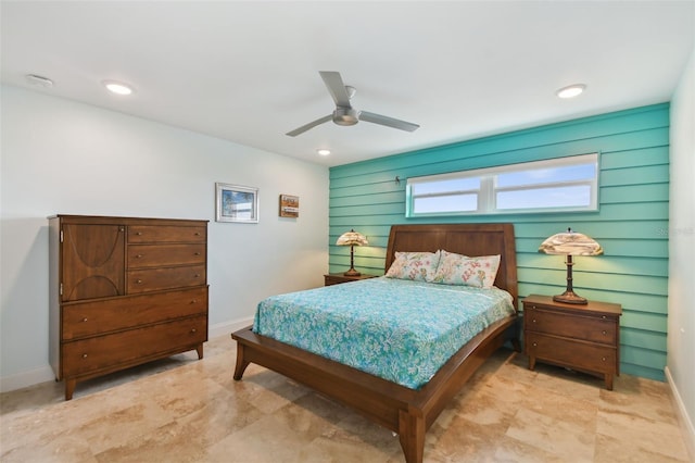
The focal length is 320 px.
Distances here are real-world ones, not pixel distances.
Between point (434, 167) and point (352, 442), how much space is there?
136 inches

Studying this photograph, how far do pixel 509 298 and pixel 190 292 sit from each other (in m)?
3.36

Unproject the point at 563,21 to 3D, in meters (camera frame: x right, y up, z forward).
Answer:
(1.23, 1.20, 1.80)

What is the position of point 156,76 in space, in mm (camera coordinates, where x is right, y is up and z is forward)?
(-1495, 1214, 2482)

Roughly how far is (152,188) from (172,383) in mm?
2044

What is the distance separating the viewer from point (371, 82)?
253 cm

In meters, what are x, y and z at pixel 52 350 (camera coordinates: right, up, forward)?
(-2.55, -1.03, 2.74)

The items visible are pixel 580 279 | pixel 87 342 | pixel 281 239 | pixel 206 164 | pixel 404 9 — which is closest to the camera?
pixel 404 9

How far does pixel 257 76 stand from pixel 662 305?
157 inches

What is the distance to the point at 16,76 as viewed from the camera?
2484 millimetres

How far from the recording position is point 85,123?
3.03 meters

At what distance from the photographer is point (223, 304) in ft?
13.5

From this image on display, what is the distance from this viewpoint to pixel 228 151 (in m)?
4.18

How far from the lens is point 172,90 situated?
2.73 metres

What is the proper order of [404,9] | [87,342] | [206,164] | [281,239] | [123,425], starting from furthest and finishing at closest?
[281,239], [206,164], [87,342], [123,425], [404,9]

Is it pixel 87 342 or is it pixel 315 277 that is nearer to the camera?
pixel 87 342

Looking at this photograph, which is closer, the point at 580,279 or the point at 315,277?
the point at 580,279

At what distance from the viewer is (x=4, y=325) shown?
2.65 meters

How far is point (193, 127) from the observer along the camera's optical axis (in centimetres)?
369

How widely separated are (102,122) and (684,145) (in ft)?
16.2

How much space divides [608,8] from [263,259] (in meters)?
4.23

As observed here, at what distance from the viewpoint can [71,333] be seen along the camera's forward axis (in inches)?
99.3

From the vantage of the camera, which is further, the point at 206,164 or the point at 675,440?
the point at 206,164
